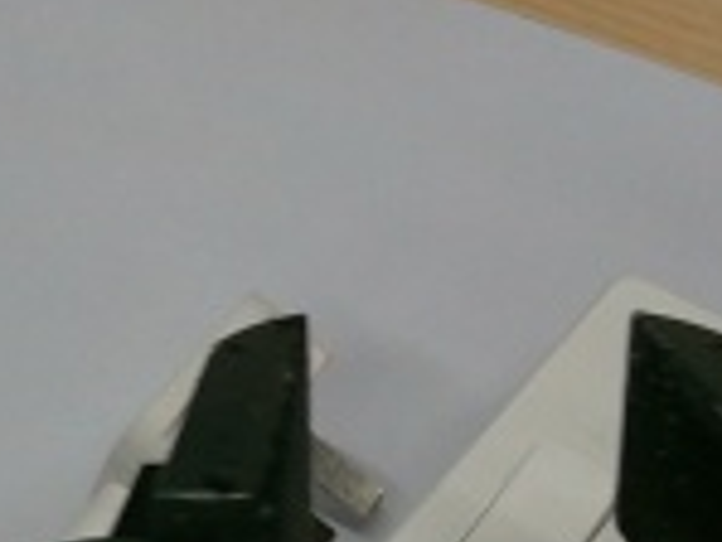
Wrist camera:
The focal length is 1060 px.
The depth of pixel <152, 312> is 21.0 cm.
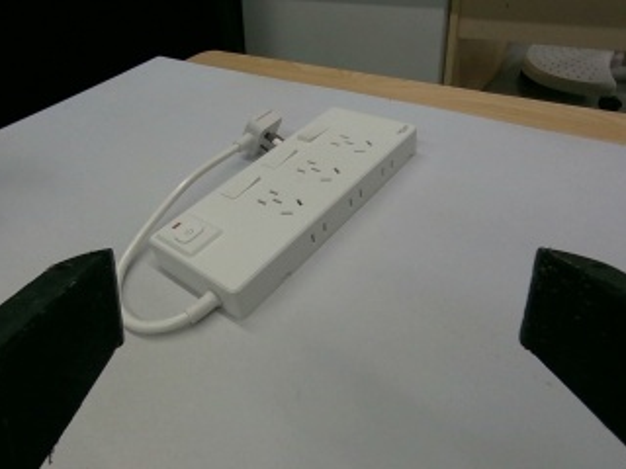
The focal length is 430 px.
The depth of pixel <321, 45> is 164.8 cm.
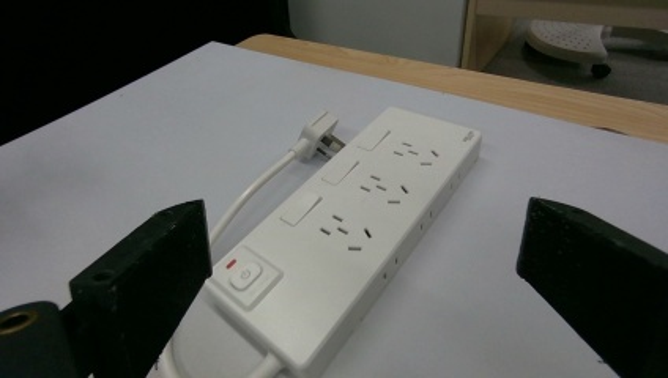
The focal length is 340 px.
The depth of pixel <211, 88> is 44.1 cm.
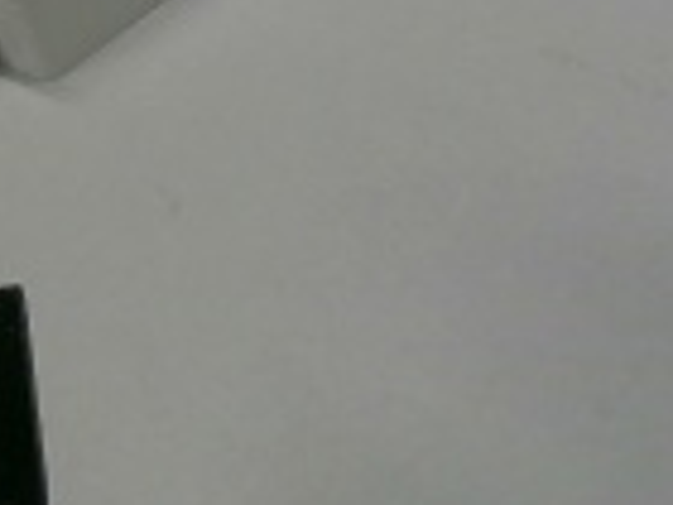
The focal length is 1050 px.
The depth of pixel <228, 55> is 24.5 cm.
